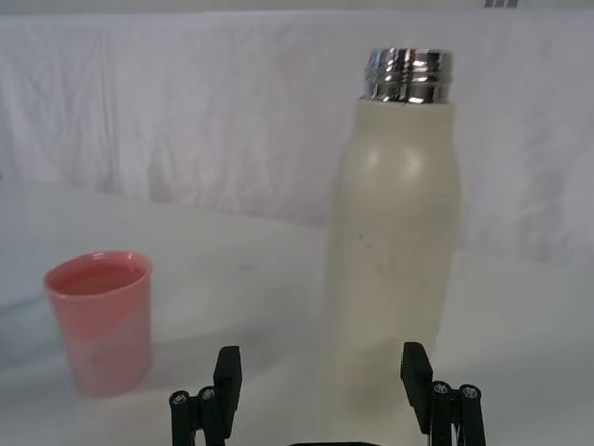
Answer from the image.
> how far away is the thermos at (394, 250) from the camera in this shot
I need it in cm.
18.2
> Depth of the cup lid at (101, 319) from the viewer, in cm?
25.8
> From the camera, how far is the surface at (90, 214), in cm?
65.4
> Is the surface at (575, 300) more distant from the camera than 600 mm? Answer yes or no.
no
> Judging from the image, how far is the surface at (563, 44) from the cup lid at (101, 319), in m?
0.577
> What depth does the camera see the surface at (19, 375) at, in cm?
30.3
